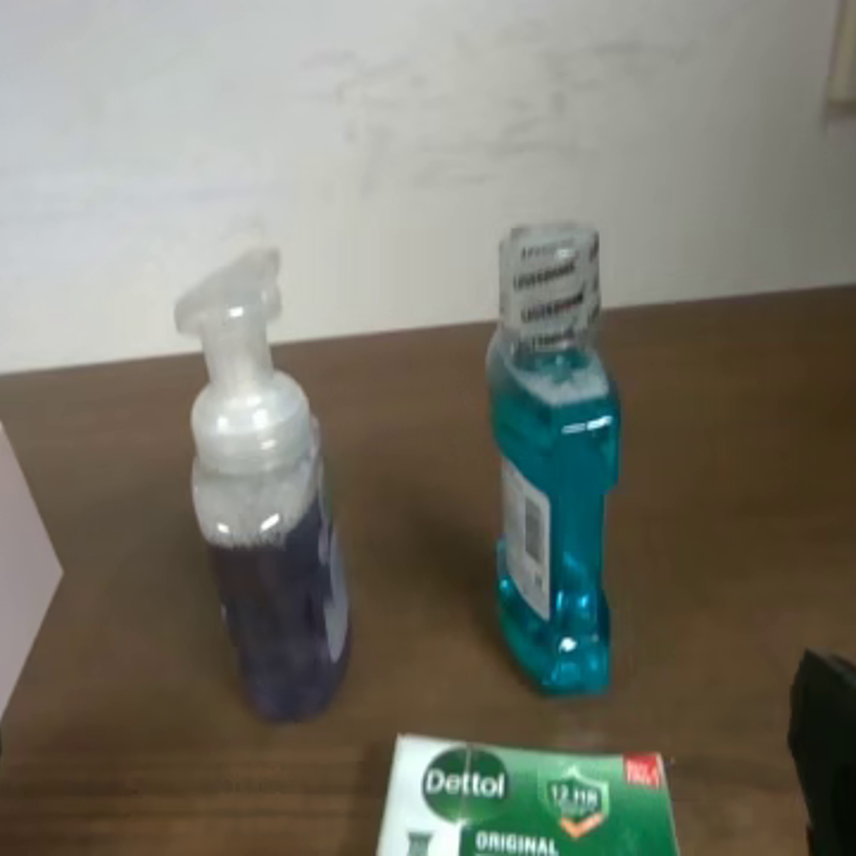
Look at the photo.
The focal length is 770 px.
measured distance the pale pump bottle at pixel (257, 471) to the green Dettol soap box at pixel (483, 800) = 0.124 metres
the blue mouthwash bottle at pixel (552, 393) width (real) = 0.039 metres
